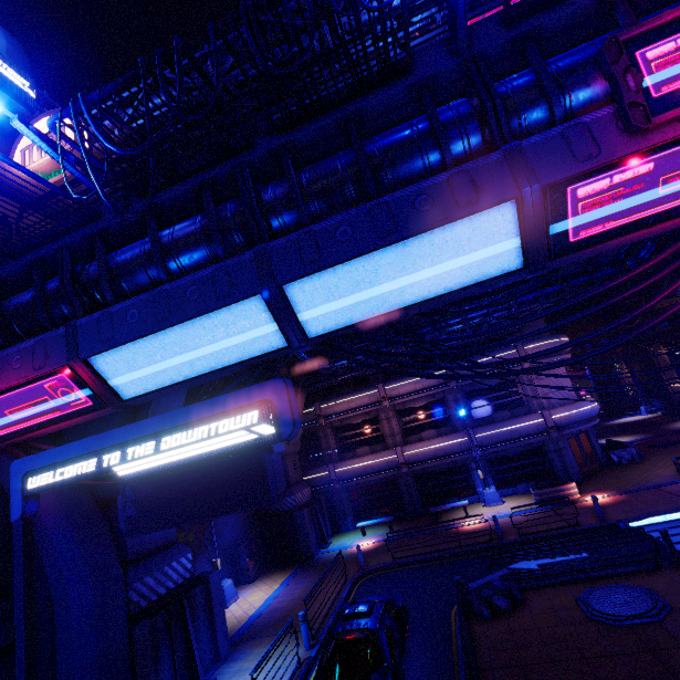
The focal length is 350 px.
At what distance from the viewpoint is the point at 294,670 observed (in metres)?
10.4

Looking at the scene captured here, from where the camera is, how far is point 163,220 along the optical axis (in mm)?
8824

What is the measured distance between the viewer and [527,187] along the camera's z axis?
607cm

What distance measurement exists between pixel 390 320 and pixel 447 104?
4.51 m

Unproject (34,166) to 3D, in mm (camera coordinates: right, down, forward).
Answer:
(-12831, -7287, 14948)

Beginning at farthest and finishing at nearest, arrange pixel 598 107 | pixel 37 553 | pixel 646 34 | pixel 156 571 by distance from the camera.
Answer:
pixel 156 571 → pixel 37 553 → pixel 598 107 → pixel 646 34

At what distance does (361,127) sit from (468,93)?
2.19 meters

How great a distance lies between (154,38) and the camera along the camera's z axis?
39065 millimetres

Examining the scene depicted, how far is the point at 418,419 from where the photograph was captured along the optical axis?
25.8 metres

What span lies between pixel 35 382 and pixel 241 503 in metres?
7.08

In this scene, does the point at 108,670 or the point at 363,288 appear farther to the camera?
the point at 108,670

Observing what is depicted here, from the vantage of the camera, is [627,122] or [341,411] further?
[341,411]

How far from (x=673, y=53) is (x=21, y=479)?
1257cm

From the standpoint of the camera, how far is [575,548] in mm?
14033

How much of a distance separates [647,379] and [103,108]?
55.2 metres

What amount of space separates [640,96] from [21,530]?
1211 centimetres

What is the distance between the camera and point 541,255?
667 cm

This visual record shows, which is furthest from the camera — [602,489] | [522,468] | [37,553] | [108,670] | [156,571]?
[522,468]

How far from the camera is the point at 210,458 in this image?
17.0 feet

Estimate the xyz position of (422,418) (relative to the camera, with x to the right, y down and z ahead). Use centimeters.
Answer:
(604, 574, 2576)

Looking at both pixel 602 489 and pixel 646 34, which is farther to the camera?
pixel 602 489

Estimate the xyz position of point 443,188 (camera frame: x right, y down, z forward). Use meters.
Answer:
(1.89, -2.76, 6.50)

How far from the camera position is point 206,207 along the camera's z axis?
7846mm
